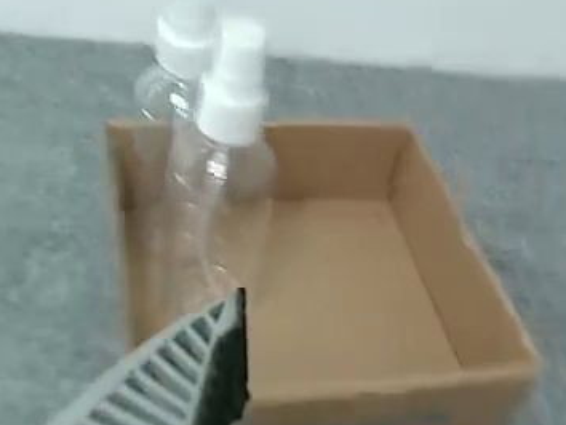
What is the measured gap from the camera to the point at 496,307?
0.355m

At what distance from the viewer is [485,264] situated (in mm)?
370

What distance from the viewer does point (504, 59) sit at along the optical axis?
608 millimetres

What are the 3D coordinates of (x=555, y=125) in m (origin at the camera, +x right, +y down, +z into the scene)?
(0.214, -0.068, 0.552)

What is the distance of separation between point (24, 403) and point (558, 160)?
1.282 ft

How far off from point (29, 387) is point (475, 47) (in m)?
0.442

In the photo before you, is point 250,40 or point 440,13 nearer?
point 250,40

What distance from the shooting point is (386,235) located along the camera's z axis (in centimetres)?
44.7

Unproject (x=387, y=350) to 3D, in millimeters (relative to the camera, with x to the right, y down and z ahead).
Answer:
(56, 74, 386)

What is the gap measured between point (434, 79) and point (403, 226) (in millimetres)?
180

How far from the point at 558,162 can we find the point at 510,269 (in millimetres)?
122

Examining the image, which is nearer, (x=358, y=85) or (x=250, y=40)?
(x=250, y=40)

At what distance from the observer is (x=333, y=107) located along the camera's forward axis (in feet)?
1.748

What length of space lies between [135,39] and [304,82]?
0.136 meters

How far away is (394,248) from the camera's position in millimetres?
440

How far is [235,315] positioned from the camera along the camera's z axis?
0.401ft

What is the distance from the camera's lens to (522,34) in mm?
594

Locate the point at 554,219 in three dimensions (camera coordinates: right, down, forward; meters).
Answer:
(0.182, 0.005, 0.475)

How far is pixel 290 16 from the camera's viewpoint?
21.85 inches

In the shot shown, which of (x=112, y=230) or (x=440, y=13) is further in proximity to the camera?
(x=440, y=13)

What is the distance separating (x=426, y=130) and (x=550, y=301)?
16.1 centimetres
